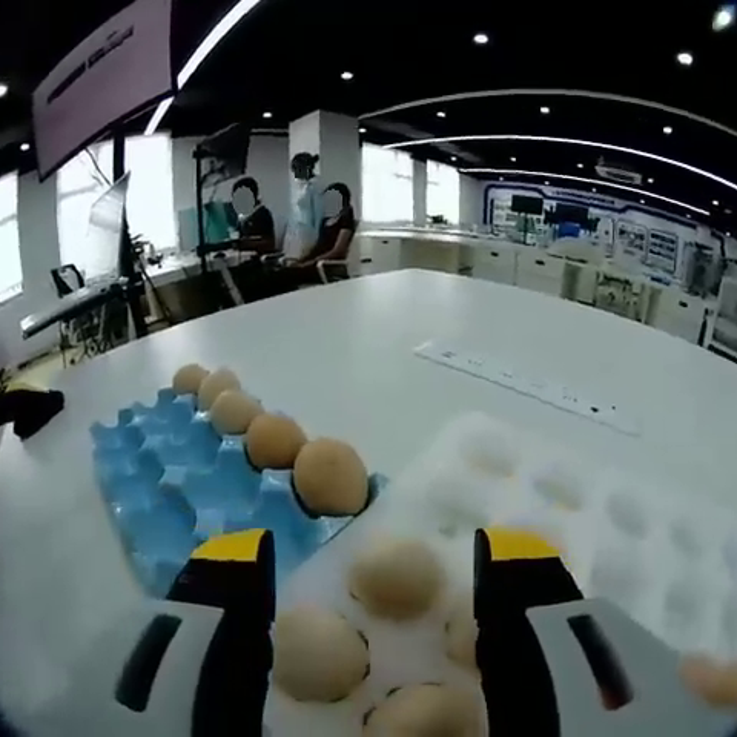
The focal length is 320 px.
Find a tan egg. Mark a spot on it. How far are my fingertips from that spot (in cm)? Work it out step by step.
Where the fingertips would meet: at (400, 513), depth ≈ 12.8 cm
Tan egg: at (329, 469), depth ≈ 17.2 cm
Forward = object depth − fingertip depth = 17.2 − 12.8 = 4.4 cm
Right of the fingertips ≈ -3.5 cm
Down from the fingertips ≈ -0.7 cm
Distance = √(forward² + right² + down²) = √(4.4² + (-3.5)² + (-0.7)²) = 5.7 cm
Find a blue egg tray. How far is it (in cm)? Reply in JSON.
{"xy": [178, 484], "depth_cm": 16.5}
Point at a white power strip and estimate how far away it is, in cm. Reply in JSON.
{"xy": [558, 395], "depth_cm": 33.3}
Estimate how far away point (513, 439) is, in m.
0.217
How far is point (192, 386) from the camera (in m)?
0.268
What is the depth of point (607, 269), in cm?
201.7
